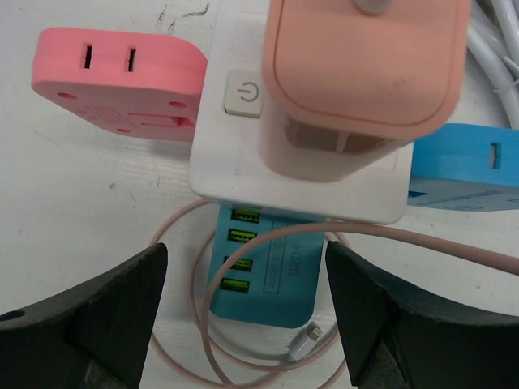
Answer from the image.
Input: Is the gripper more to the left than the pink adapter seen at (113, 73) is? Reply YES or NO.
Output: NO
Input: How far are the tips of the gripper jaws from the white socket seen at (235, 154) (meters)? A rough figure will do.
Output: Something like 0.07 m.
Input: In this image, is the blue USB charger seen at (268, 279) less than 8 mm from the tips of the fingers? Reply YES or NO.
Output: NO
